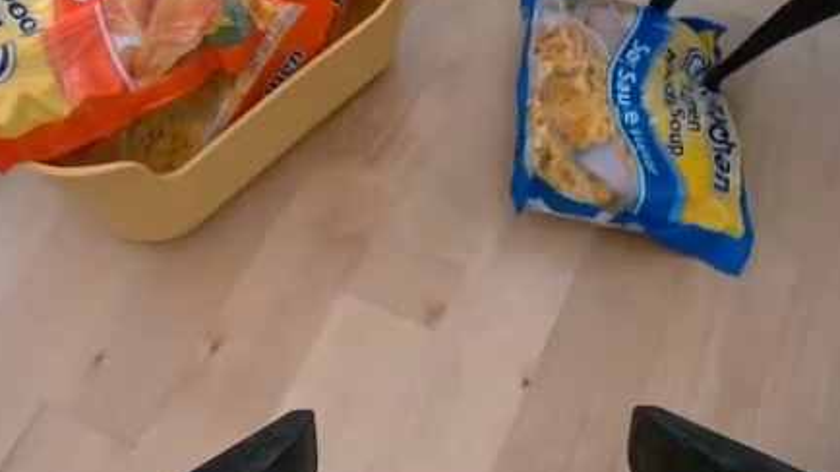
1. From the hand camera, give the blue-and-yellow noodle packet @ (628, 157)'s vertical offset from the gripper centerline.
Up by 0.032 m.
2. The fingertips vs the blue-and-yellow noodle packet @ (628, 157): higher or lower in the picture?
Lower.
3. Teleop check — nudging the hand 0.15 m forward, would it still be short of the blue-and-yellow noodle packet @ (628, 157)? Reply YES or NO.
YES.
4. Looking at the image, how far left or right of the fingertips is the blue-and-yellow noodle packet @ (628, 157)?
Right by 0.081 m.
